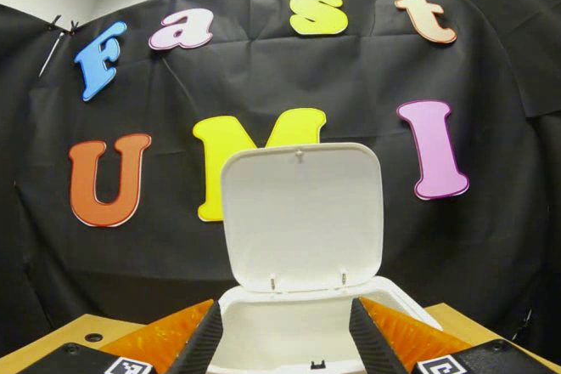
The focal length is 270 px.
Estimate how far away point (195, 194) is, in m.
0.63
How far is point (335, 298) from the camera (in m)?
0.29
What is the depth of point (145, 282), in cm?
58.5
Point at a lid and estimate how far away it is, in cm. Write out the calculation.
Position in the image: (304, 212)
Edge pixels: (224, 223), (383, 212)
Size in the image = √((383 − 224)² + (223 − 212)²) = 159 px
Physical size ≈ 17.8 cm
Distance from the camera = focal length × physical size ÷ size in the image = 270 × 17.8 ÷ 159 = 30.2 cm
